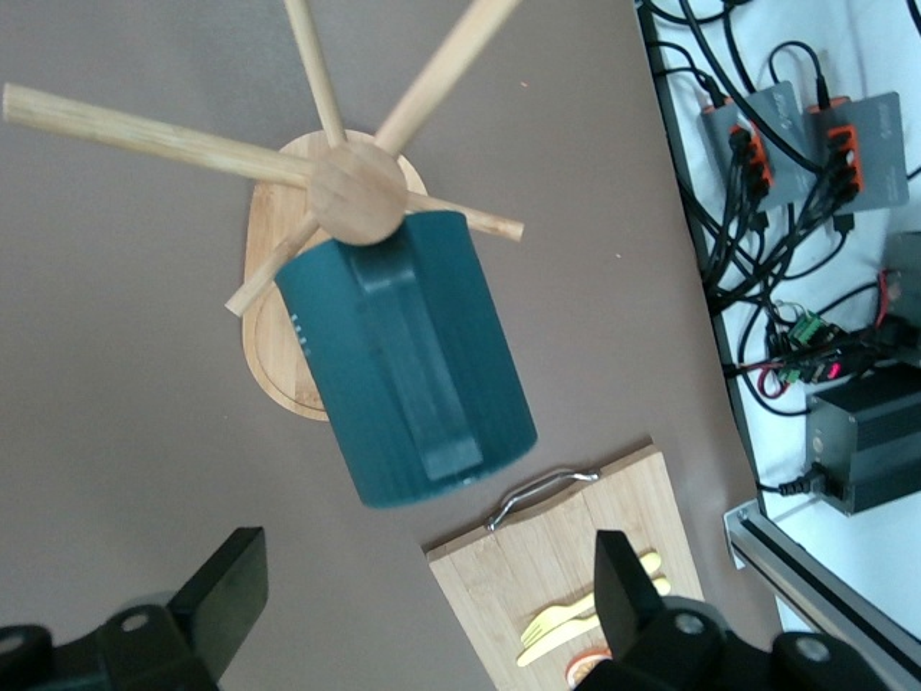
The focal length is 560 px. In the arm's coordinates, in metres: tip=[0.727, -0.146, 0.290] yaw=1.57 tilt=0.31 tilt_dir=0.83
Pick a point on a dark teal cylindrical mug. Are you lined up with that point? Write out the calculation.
Dark teal cylindrical mug: at (395, 320)
Spot straight below the gripper: (416, 512)
Offset right in the picture ≈ -0.003 m
Offset up in the picture ≈ 0.066 m
Picture right, in the arm's axes = (cos(yaw), sin(yaw)) = (cos(1.57), sin(1.57)) = (0.001, 1.000)
Picture up, in the arm's axes = (-sin(yaw), cos(yaw)) = (-1.000, 0.001)
Move = offset right · picture right + offset up · picture up = -0.003 · (0.001, 1.000) + 0.066 · (-1.000, 0.001) = (-0.066, -0.003) m
Goal = tip + move = (0.727, -0.146) + (-0.066, -0.003) = (0.661, -0.149) m
Distance to move = √((-0.066)² + (-0.003)²) = 0.066 m
Lined up (within 0.02 m)? 0.066 ≥ 0.02, so no
